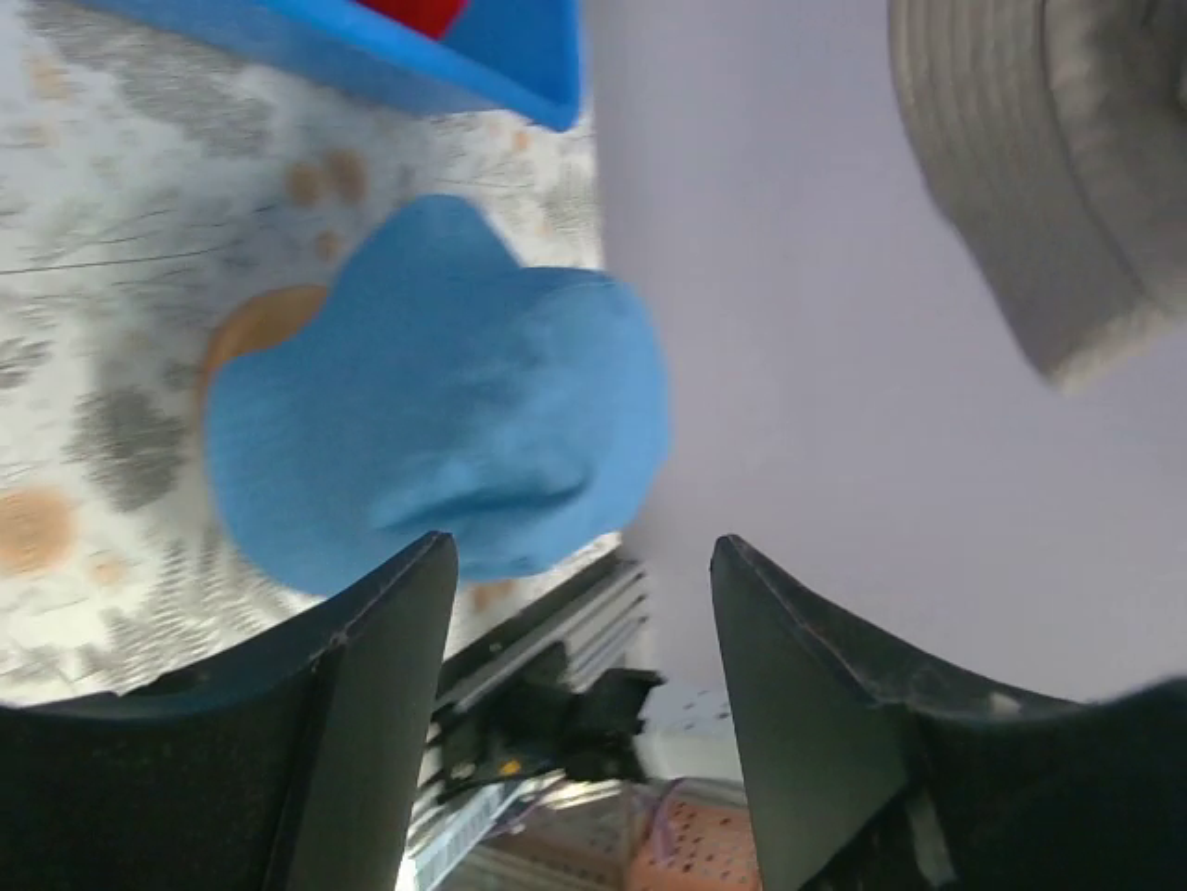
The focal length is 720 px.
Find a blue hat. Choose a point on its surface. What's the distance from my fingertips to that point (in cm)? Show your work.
Where the fingertips would meet: pixel (580, 546), depth ~ 14.9 cm
Blue hat: pixel (468, 394), depth ~ 29.3 cm
Ahead = object depth - fingertip depth = 29.3 - 14.9 = 14.4 cm
Right of the fingertips ~ -4.9 cm
Down from the fingertips ~ -4.3 cm
Total distance = sqrt(ahead**2 + right**2 + down**2) = sqrt(14.4**2 + (-4.9)**2 + (-4.3)**2) = 15.8 cm
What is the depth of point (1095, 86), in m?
0.307
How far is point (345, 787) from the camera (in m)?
0.087
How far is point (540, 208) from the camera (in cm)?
70.4
